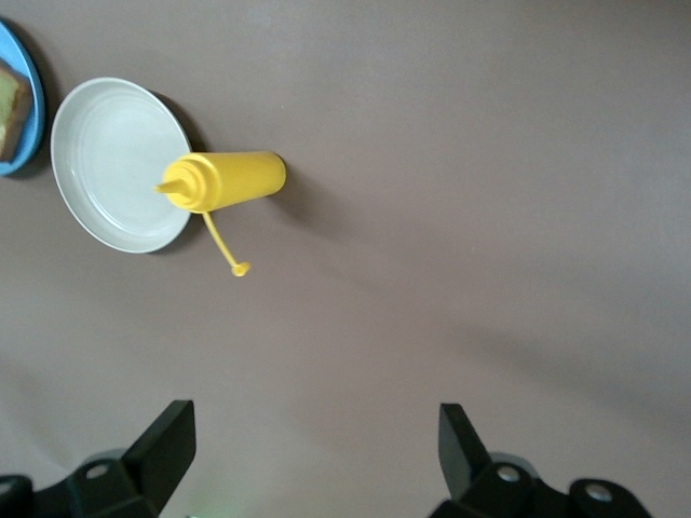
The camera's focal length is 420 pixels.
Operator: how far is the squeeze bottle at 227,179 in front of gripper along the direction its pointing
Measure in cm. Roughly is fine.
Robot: 19
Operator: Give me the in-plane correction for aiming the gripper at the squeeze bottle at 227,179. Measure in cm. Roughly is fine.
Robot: 9 left; 10 up
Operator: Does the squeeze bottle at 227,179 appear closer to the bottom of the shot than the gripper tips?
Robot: no
